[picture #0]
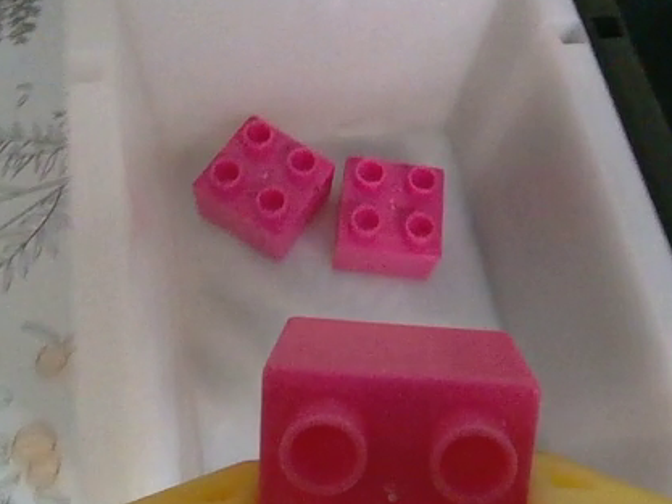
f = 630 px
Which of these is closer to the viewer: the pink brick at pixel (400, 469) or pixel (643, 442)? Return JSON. {"value": "pink brick at pixel (400, 469)"}
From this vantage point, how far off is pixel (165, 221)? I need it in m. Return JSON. {"value_m": 0.186}
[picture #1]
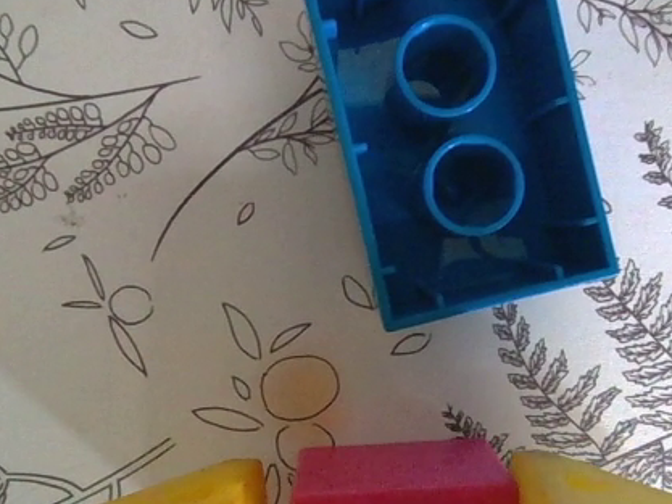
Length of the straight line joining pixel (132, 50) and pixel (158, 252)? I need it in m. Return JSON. {"value_m": 0.033}
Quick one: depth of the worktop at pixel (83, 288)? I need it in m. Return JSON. {"value_m": 0.104}
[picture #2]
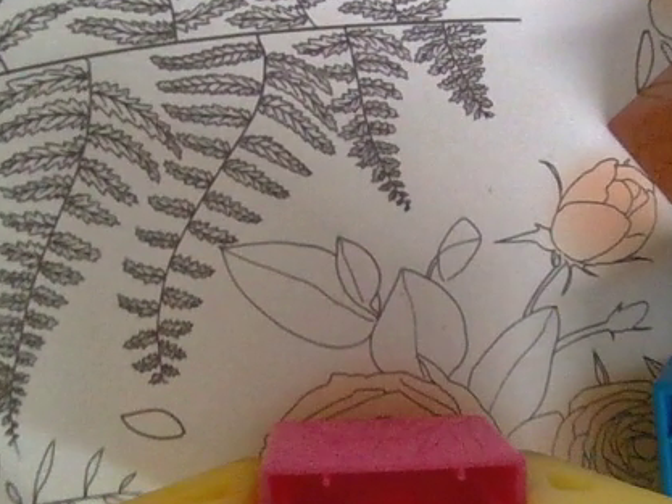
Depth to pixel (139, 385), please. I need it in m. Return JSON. {"value_m": 0.095}
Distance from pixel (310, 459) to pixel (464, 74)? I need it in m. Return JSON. {"value_m": 0.062}
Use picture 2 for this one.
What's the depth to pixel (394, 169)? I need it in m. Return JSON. {"value_m": 0.097}
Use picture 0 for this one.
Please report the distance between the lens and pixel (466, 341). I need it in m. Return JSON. {"value_m": 0.082}
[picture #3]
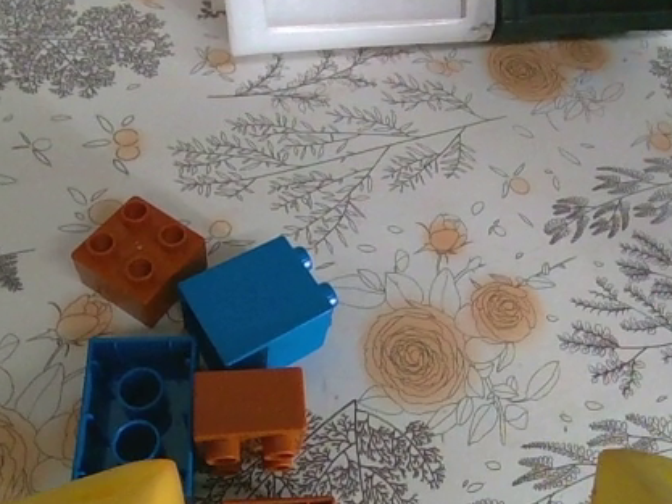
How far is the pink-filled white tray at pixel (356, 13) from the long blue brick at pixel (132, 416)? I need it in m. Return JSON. {"value_m": 0.184}
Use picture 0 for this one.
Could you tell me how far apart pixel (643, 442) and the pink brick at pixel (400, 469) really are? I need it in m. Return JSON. {"value_m": 0.082}
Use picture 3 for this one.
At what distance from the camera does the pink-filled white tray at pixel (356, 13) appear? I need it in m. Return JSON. {"value_m": 0.269}
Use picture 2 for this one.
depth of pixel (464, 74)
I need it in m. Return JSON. {"value_m": 0.098}
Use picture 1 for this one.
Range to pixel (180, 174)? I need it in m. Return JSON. {"value_m": 0.103}
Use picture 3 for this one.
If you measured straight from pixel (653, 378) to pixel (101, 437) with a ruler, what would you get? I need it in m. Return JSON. {"value_m": 0.198}
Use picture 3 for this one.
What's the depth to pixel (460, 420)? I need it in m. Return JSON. {"value_m": 0.218}
